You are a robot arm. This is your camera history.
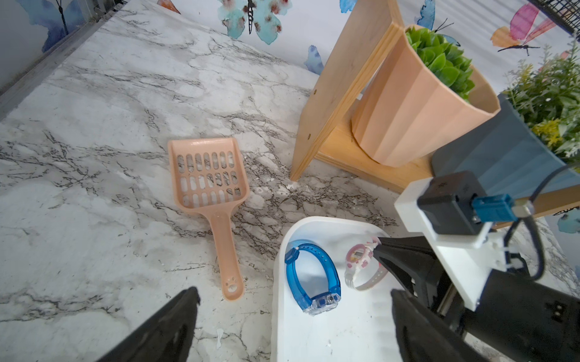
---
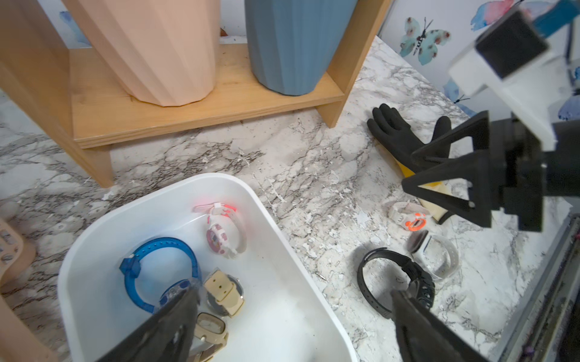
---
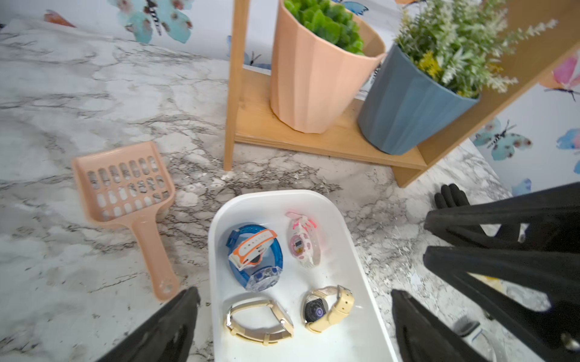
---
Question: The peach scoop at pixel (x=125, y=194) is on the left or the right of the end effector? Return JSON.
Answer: {"value": "left"}

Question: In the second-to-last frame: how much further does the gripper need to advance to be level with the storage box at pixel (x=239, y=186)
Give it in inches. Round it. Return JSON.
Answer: {"value_in": 5}

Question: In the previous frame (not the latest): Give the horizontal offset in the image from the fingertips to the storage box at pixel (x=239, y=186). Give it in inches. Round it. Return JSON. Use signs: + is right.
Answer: {"right_in": -2}

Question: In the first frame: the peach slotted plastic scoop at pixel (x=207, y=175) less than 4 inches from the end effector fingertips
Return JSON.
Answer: {"value": false}

